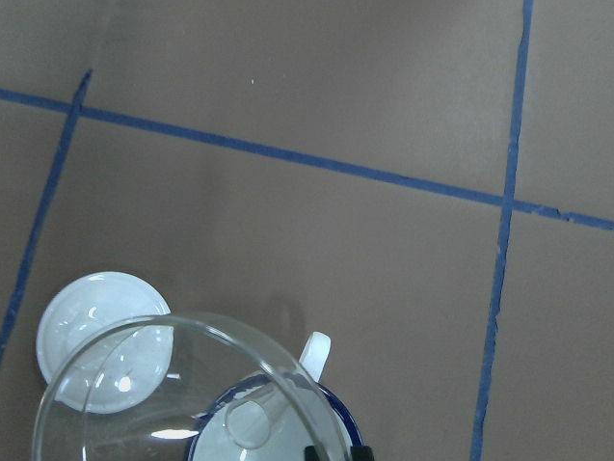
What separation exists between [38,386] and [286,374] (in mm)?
242

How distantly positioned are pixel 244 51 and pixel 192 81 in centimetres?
5.6

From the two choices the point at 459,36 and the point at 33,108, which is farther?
the point at 459,36

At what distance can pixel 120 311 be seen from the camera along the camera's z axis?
0.366m

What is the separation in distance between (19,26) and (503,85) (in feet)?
1.476

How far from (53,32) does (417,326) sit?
419 millimetres

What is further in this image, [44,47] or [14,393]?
[44,47]

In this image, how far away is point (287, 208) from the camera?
39.1 centimetres

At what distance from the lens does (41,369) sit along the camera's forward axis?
35.5 centimetres

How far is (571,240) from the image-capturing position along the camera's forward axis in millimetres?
398

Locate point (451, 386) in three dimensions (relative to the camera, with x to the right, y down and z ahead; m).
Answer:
(0.120, 0.130, 0.372)

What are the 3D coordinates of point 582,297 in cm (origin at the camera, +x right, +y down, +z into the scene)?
(24.0, 5.8, 38.9)

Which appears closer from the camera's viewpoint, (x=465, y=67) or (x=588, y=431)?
(x=588, y=431)

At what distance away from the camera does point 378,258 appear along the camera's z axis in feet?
1.269

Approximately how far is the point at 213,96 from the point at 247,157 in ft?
0.213

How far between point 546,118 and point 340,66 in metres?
0.197

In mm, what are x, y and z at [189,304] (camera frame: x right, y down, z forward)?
(-98, 62, 373)

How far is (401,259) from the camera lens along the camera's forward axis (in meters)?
0.388

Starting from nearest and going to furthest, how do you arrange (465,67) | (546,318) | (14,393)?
(14,393), (546,318), (465,67)

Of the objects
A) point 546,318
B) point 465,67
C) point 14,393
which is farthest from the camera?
point 465,67

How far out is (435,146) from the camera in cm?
40.8

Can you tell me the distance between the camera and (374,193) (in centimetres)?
39.7

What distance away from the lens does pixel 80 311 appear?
36.5cm
